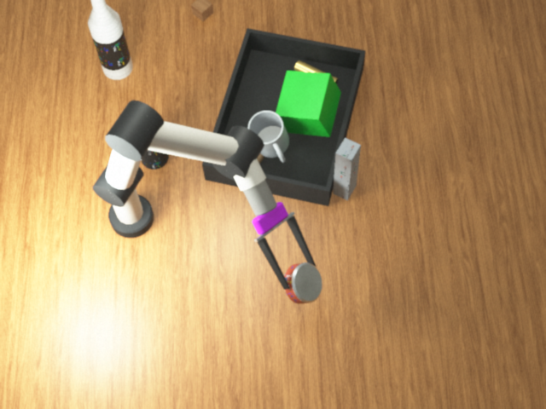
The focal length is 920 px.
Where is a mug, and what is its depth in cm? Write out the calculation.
Position in the image: (270, 133)
Edge pixels: (259, 112), (283, 162)
Span in pixels = √((283 - 259)² + (162 - 112)²) = 55 px
Physical span ≈ 13.0 cm
Distance from the camera = focal length · physical span / span in pixels = 920 · 13.0 / 55 = 217.5 cm
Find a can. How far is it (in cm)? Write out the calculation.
Position in the image: (303, 283)
Edge pixels: (302, 263), (304, 302)
Span in pixels = √((304 - 302)² + (302 - 263)²) = 39 px
Physical span ≈ 8.1 cm
Distance from the camera = focal length · physical span / span in pixels = 920 · 8.1 / 39 = 191.1 cm
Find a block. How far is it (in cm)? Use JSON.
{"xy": [202, 9], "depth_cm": 236.7}
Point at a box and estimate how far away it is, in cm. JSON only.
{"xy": [346, 169], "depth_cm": 202.6}
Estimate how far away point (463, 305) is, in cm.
202.9
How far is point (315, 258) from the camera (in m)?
2.09
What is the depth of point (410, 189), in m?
2.16
